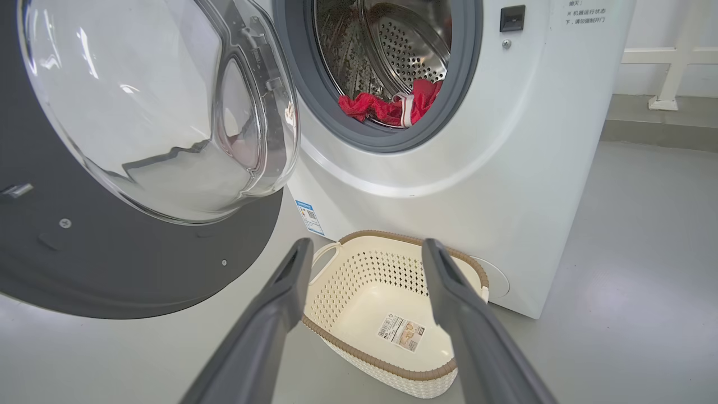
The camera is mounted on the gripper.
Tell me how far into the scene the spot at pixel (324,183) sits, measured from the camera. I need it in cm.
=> 62.3 cm
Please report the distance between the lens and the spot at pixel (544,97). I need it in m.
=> 0.281 m
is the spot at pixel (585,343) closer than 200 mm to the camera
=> no
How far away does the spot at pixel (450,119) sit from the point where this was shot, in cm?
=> 38.2 cm
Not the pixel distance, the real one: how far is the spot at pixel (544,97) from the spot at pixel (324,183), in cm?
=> 43.8 cm
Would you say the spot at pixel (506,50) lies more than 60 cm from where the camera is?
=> no
